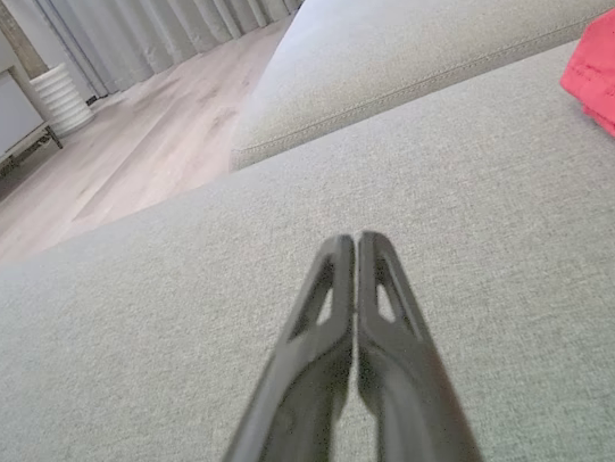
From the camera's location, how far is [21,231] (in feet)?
6.99

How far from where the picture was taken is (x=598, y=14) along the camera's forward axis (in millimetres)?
562

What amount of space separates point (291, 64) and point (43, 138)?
9.617ft

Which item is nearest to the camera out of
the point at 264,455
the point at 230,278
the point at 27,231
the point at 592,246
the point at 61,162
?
the point at 264,455

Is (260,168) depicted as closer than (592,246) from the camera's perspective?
No

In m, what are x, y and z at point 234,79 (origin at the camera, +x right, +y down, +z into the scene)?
(-0.347, -0.731, 2.692)

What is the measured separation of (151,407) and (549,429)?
0.18 meters

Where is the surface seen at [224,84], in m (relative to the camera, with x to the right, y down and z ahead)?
(-0.396, -0.704, 2.697)

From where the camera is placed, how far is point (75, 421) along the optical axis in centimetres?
29.3

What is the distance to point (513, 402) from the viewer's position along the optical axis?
0.19 m

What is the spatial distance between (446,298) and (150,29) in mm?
3986

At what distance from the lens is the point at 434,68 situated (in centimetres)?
61.3

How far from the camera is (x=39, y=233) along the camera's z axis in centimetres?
200.1

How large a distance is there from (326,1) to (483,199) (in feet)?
3.06

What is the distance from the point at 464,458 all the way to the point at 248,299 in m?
0.25

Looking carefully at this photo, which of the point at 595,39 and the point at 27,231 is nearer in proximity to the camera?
the point at 595,39

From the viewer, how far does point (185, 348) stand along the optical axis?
0.976ft

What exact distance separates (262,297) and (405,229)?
3.29 inches

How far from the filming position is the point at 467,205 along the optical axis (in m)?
0.29

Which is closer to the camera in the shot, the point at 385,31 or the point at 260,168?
the point at 260,168

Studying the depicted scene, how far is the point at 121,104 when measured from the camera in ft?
11.62

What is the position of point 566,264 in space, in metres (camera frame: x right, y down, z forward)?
(0.108, 0.014, 0.226)

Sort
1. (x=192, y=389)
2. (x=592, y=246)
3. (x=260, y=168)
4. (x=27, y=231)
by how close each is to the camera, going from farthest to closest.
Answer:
(x=27, y=231) → (x=260, y=168) → (x=192, y=389) → (x=592, y=246)
